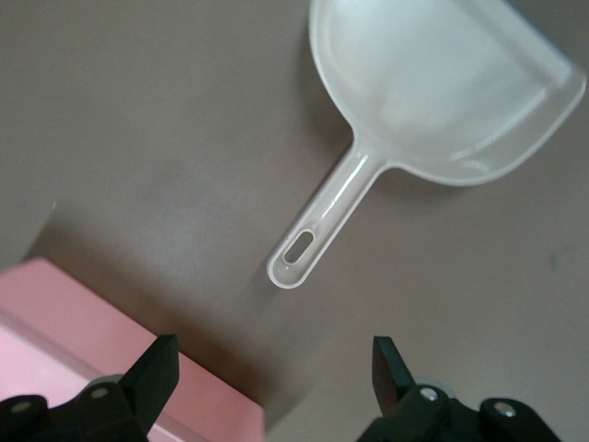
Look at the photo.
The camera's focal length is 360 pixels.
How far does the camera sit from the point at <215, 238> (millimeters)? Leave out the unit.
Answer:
359
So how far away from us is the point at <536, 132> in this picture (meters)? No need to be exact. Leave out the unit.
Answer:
0.31
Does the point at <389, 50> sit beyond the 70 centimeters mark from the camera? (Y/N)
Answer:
N.
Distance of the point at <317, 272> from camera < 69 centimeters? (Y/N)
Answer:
Y.
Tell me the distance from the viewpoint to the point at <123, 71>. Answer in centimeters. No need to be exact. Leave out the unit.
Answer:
32
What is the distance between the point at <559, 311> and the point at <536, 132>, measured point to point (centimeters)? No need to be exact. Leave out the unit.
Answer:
20
